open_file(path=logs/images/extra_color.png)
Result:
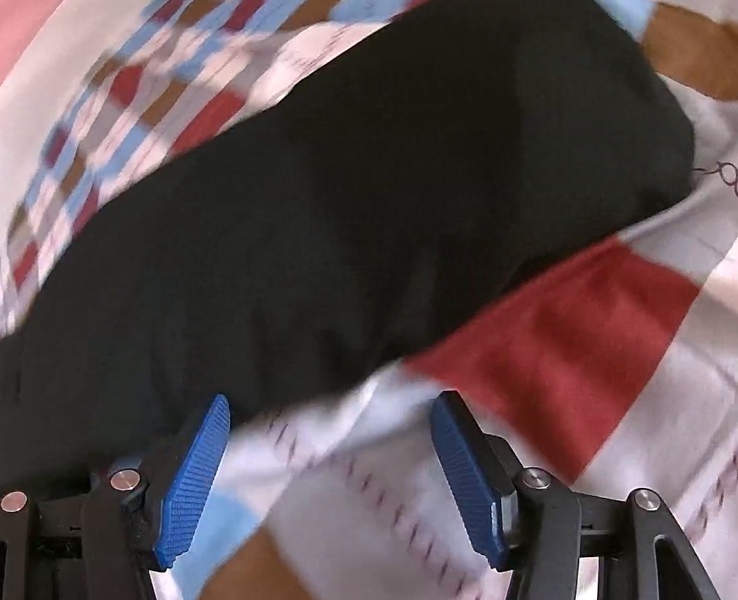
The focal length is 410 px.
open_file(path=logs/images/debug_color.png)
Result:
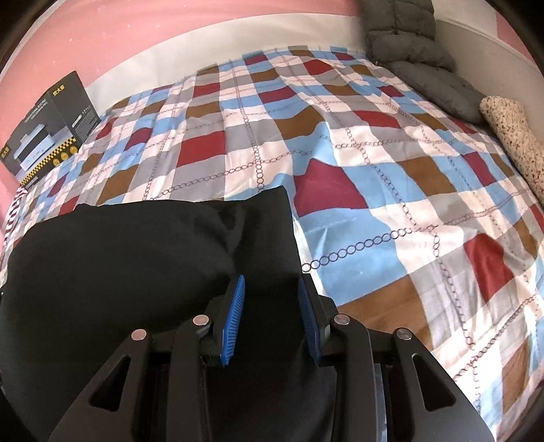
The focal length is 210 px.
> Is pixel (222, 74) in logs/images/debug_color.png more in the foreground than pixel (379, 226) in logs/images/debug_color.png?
No.
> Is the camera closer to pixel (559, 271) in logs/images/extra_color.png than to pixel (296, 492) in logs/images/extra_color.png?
Yes.
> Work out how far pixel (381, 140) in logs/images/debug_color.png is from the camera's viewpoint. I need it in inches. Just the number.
9.8
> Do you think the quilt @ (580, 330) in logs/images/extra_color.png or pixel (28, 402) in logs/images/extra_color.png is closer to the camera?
quilt @ (580, 330) in logs/images/extra_color.png
